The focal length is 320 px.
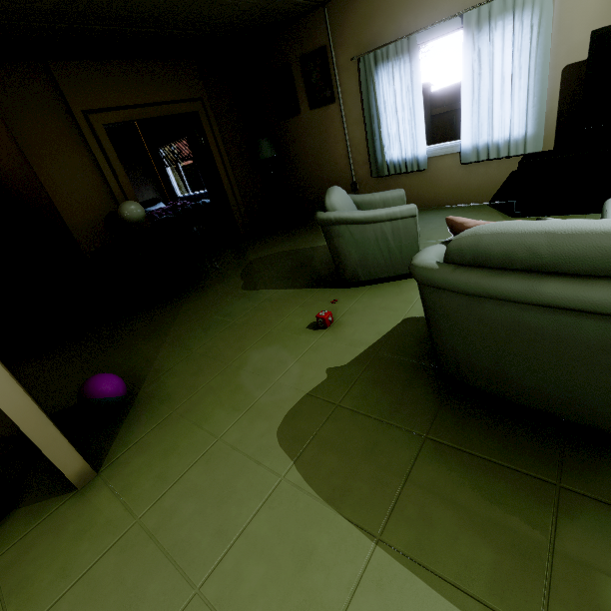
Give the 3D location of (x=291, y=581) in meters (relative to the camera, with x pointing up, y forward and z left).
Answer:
(-0.99, 1.14, 0.05)

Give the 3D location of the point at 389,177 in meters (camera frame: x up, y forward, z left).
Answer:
(1.98, 4.94, -1.30)

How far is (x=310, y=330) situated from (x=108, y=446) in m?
1.56

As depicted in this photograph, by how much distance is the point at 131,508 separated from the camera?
1.57m

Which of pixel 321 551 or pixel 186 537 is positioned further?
pixel 186 537

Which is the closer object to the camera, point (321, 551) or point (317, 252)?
point (321, 551)

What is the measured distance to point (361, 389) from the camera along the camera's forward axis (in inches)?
73.9

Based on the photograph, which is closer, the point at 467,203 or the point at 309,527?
the point at 309,527

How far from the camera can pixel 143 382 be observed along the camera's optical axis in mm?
2532

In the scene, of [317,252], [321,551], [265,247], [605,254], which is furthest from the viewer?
[265,247]

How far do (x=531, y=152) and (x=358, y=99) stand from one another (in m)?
2.39

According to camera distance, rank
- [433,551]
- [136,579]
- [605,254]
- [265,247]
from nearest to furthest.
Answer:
[605,254] → [433,551] → [136,579] → [265,247]

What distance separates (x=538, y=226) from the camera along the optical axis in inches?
44.1

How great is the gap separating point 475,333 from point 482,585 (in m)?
0.87

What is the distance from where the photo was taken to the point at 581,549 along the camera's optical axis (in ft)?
3.34

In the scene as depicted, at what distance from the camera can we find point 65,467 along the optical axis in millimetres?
1688

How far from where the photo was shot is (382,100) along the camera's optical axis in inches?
173

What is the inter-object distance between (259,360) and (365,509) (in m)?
1.32

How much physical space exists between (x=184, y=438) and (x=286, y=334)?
1.08 metres

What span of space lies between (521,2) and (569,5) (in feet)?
1.39

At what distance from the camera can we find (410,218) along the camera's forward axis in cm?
263

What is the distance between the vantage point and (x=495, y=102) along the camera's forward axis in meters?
3.72

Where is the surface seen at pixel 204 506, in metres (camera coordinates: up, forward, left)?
(-0.93, 1.48, 0.47)
